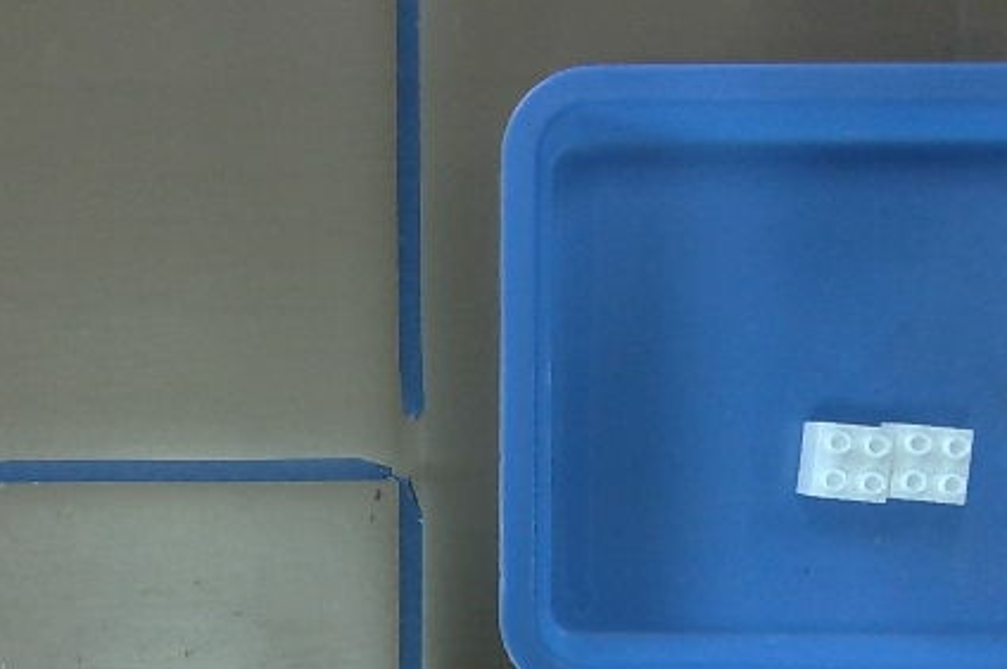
Give your best guess for how wide the white block at pixel column 846, row 456 is. [millimetres] Reply in plain English. The white block at pixel column 846, row 456 has a width of 37 mm.
What's the distance to the white block at pixel column 846, row 456 from the camera position, in millimetres? Reply in plain English. From the viewpoint of this photo, the white block at pixel column 846, row 456 is 466 mm away.
